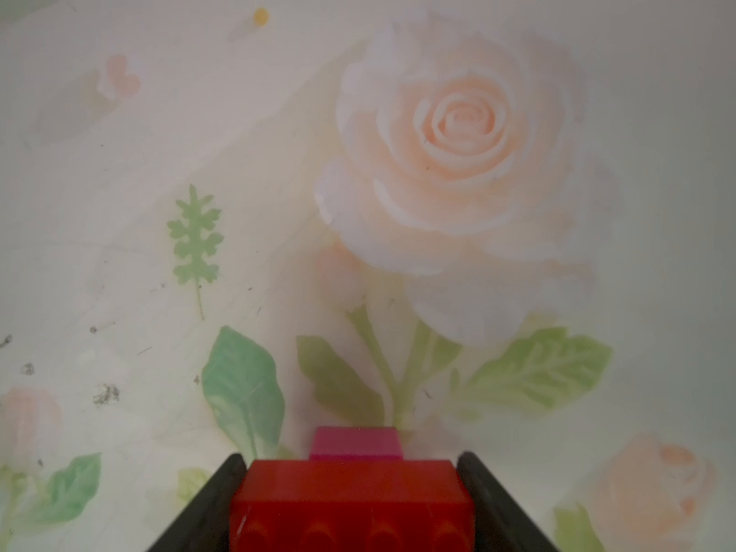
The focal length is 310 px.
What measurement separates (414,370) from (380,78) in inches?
4.20

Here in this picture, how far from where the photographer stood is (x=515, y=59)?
0.125 m

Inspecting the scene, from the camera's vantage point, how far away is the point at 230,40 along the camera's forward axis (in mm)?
121

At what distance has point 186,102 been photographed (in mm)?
120

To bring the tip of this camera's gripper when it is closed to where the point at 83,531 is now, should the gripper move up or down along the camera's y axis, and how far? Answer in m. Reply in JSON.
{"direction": "down", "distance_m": 0.043}

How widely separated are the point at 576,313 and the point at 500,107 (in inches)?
3.14

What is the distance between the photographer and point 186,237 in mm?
119

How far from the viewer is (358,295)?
12.1 cm

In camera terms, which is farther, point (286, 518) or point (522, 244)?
point (522, 244)

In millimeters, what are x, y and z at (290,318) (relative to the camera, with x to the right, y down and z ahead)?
(-31, 16, 120)

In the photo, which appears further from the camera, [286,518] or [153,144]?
[153,144]

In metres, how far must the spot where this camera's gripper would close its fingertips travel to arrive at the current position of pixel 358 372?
0.033

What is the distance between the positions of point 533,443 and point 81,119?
8.45 inches

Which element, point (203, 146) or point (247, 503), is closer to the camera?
point (247, 503)

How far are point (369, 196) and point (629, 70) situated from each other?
0.355ft

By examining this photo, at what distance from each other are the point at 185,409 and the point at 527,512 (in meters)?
0.141

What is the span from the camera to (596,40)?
0.414 feet

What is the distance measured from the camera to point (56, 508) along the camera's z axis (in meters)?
0.115

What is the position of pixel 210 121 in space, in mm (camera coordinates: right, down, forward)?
(-62, -56, 120)

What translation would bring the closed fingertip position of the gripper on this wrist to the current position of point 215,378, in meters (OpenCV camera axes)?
(-0.056, -0.016, 0.025)

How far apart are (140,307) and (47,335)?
0.130ft

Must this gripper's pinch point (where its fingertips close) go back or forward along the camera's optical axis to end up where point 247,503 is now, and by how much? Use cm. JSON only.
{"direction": "back", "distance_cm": 2.5}

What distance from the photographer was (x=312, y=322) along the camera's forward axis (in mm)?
120

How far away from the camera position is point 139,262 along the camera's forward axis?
0.387 feet

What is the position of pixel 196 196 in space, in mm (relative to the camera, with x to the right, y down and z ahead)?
(-68, -29, 119)
